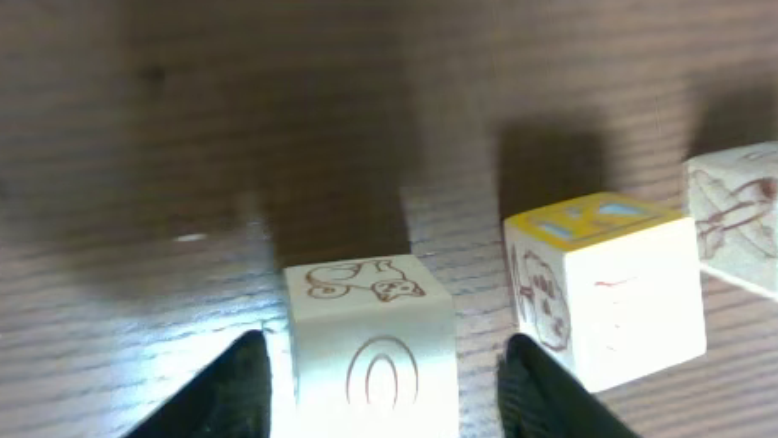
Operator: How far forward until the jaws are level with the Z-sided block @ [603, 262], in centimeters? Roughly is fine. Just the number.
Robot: 2
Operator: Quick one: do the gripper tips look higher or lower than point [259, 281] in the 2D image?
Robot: lower
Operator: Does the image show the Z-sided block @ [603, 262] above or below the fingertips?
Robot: above
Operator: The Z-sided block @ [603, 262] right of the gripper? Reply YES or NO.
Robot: YES
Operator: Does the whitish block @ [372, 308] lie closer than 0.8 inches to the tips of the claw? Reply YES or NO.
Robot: YES
